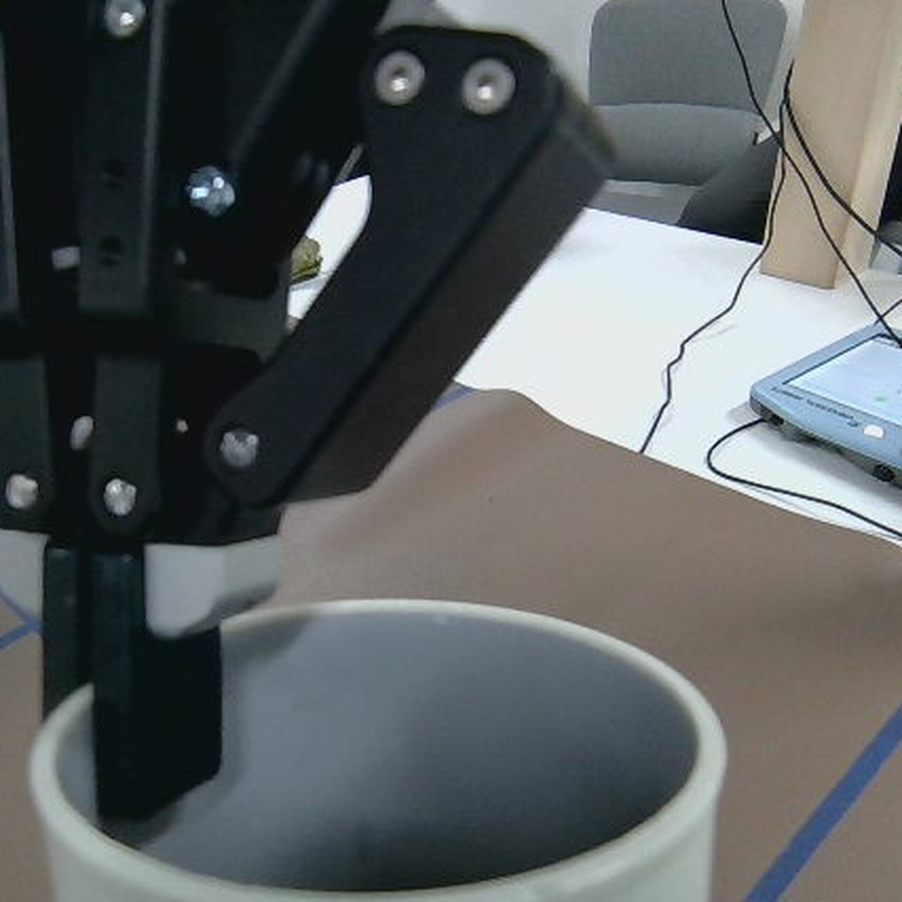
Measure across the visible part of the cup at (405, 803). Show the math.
Physical span ~ 8.9 cm
Edges: (34, 803), (717, 803)
Span in pixels = 717 - 34 = 683 px
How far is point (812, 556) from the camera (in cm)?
59.5
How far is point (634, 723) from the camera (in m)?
0.146
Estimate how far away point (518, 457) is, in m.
0.717
